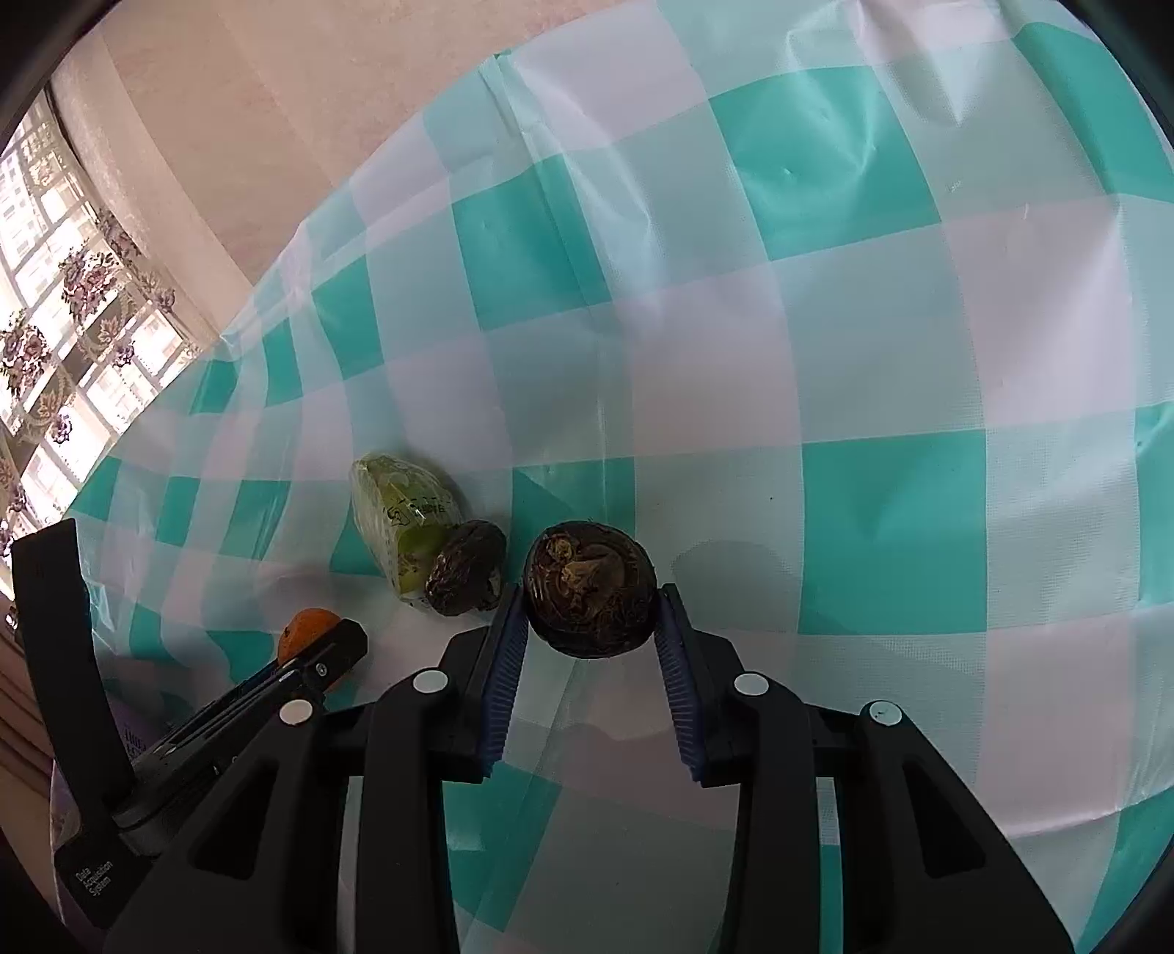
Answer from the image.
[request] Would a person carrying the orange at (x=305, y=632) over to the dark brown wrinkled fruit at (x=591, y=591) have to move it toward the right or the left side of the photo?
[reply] Right
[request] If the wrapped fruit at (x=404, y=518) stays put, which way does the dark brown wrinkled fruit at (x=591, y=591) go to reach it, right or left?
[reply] Left
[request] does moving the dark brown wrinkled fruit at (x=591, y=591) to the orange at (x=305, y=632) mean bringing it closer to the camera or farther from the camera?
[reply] Farther
